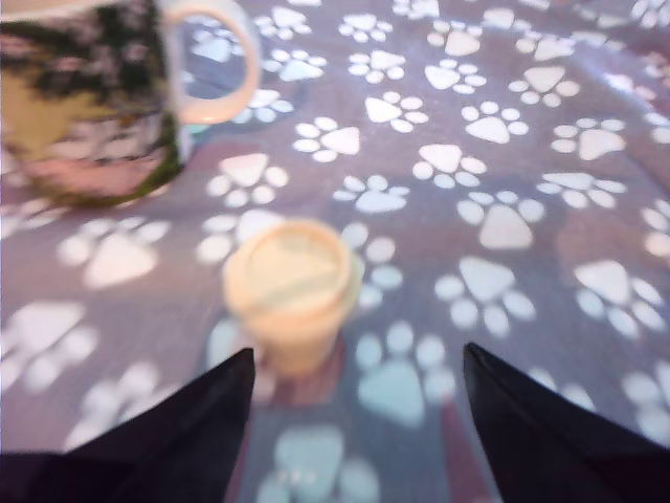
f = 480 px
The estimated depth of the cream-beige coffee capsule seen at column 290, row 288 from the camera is 12.3 centimeters.
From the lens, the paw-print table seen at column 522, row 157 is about 21.8 centimeters away.
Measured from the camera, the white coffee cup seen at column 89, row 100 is 15.4 centimeters away.
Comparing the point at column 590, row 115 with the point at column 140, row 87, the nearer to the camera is the point at column 140, row 87.
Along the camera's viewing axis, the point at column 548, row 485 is 8.8 centimeters out.
